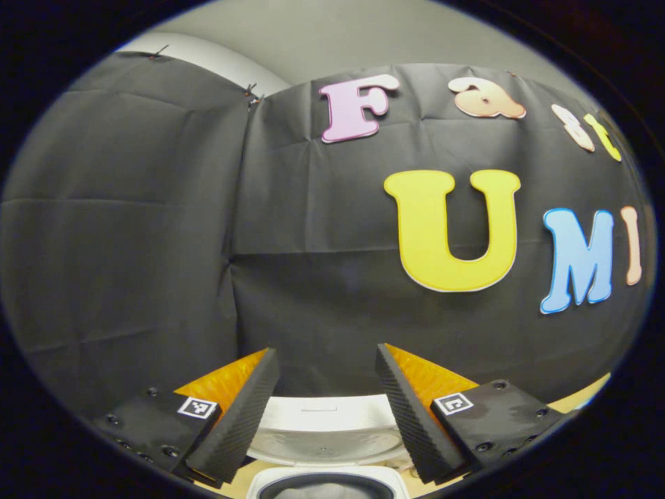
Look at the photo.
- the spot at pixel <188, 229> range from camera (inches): 23.5
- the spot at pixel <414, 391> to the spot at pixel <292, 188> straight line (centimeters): 71.4
